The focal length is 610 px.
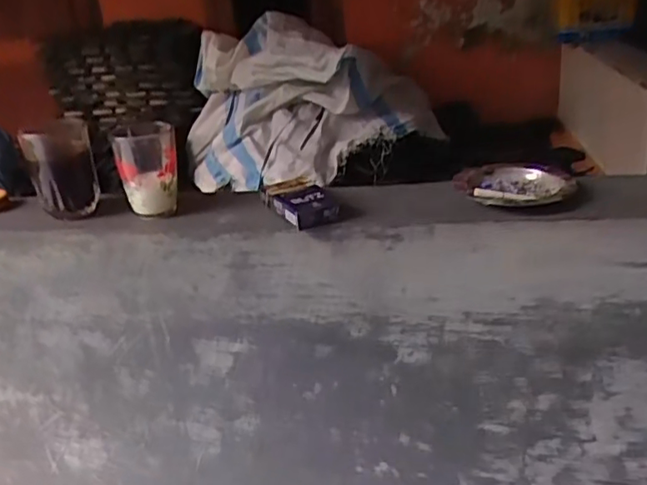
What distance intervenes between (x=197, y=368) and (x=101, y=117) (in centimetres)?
168.1

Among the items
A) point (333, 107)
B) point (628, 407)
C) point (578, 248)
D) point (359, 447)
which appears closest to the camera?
point (578, 248)

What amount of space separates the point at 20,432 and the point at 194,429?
0.760 ft

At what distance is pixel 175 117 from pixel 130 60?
0.243 metres

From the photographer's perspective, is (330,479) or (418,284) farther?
(330,479)

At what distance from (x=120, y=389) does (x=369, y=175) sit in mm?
1285

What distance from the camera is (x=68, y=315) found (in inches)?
27.15

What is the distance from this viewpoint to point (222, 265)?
63.5 centimetres

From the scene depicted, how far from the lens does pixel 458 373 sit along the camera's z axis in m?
0.658

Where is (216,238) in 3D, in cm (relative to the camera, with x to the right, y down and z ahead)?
(-11.0, -0.4, 62.1)

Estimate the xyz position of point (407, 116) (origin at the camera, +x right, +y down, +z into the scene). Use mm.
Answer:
(263, -397, 1907)

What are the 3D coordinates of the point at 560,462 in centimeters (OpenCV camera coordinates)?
(26.9, 25.0, 69.1)

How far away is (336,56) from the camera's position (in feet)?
6.071

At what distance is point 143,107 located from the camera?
2.078 m

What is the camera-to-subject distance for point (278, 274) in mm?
631

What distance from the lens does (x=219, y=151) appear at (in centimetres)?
189.7

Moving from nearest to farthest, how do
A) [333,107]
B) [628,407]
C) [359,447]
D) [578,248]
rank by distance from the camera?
[578,248] < [628,407] < [359,447] < [333,107]

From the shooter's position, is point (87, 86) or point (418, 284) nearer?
point (418, 284)

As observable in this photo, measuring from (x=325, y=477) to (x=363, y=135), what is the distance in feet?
4.373

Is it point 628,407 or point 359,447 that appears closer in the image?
point 628,407

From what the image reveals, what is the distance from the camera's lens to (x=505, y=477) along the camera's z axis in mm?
711

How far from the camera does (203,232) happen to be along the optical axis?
61.8cm

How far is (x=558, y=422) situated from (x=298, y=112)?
4.616 feet
